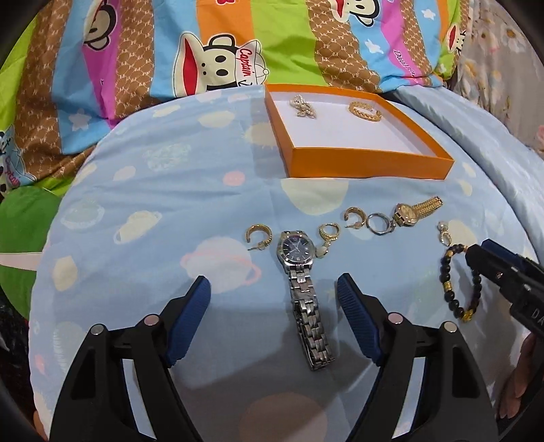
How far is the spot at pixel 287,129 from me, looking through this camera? 23.4 centimetres.
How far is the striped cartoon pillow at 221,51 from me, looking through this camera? 33.4 centimetres.
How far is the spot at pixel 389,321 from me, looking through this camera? 6.5 centimetres.
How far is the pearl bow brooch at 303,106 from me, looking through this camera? 26.9 centimetres.
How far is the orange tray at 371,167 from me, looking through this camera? 17.0 centimetres.
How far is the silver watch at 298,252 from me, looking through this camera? 13.0 centimetres.
